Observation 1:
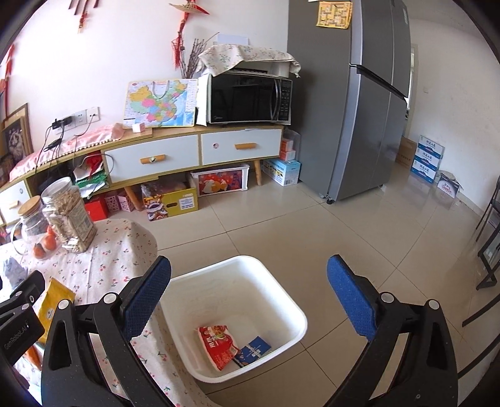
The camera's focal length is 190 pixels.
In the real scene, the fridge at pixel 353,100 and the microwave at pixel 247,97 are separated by 54 cm, point to point.
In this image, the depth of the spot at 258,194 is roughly 117 cm.
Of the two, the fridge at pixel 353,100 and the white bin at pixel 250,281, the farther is the fridge.
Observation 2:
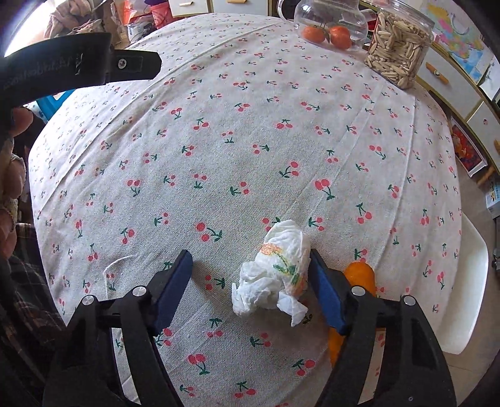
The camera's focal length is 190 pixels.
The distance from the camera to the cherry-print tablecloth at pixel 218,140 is 16 cm.
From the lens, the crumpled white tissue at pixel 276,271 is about 9 cm away.
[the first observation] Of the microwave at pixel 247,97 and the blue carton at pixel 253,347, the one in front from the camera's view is the blue carton.
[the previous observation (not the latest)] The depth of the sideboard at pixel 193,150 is 90 cm.
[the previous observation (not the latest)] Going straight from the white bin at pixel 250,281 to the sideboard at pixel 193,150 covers 71 cm.
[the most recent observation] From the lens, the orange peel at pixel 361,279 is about 9 cm away.
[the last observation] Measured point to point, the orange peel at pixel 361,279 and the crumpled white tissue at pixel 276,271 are 5 cm apart.
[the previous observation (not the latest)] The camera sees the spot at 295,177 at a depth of 129 cm.
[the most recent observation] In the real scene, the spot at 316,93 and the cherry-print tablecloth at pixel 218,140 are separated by 12 cm, point to point.
